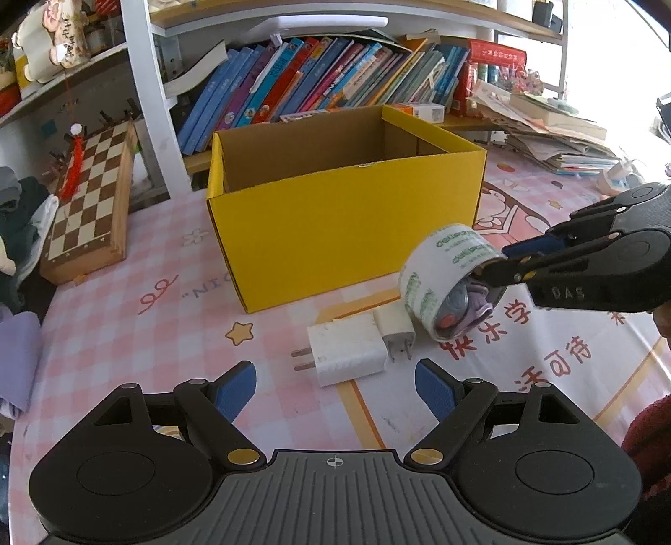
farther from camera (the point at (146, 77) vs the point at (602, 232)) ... point at (146, 77)
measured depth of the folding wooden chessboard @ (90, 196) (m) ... 0.341
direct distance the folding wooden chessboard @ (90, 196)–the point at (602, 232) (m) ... 0.578
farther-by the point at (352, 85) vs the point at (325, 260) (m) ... 0.265
